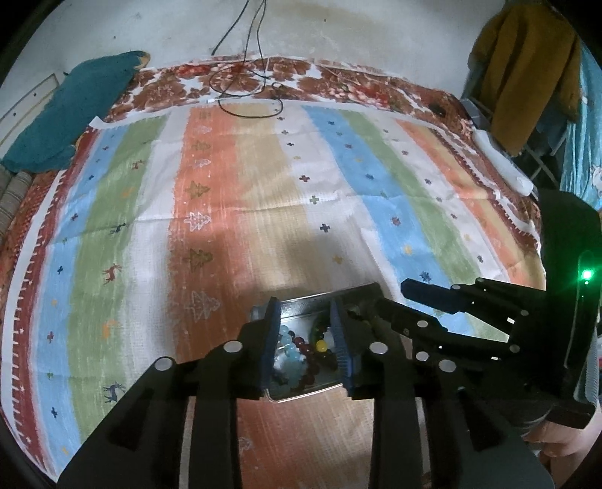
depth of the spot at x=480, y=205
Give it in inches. 20.1 inches.
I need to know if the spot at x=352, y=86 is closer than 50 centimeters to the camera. Nope.
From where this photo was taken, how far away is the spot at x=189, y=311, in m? 0.235 meters.
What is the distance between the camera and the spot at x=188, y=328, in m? 0.224 meters.
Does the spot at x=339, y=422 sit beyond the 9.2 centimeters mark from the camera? Yep.
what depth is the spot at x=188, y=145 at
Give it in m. 0.399 meters.
